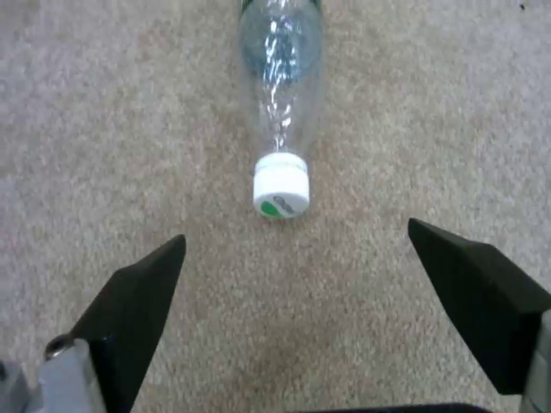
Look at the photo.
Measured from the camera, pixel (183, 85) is 0.20 meters away.
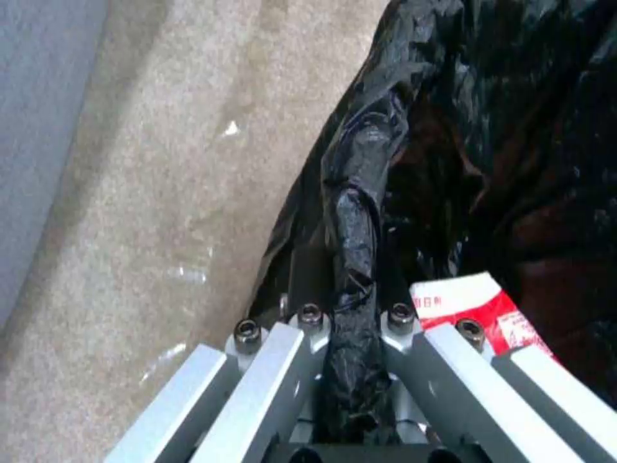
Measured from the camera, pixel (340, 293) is 0.09 meters away.
